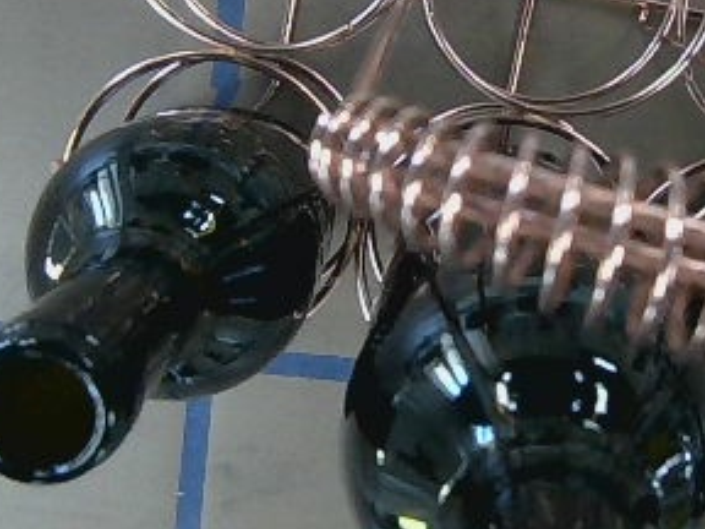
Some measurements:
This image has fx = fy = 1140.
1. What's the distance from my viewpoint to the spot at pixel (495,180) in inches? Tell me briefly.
It's about 4.7in away.
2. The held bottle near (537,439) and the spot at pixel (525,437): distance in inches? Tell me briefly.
Straight line: 0.1in.
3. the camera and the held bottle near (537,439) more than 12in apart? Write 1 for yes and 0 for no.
0
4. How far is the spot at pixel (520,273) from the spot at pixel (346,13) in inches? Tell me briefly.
12.7in or so.
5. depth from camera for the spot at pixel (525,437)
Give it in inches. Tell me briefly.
7.2in, roughly.
